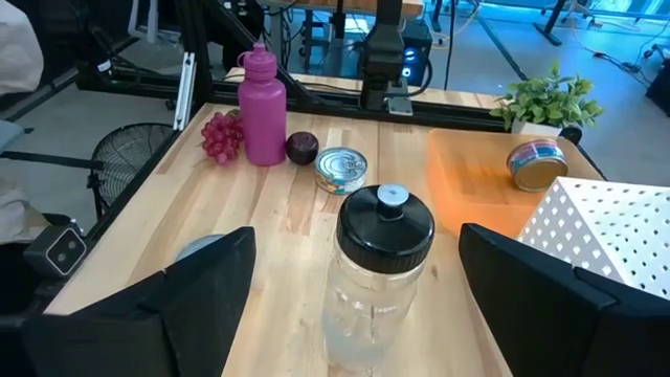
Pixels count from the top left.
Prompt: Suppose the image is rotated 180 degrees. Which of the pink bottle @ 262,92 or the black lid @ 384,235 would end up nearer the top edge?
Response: The black lid

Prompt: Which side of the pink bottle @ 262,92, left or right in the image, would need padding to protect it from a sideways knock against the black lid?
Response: Right

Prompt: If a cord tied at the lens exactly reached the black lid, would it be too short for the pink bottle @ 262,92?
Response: Yes

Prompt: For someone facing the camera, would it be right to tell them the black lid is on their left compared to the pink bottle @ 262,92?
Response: Yes

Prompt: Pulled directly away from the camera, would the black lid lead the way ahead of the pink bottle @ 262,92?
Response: No

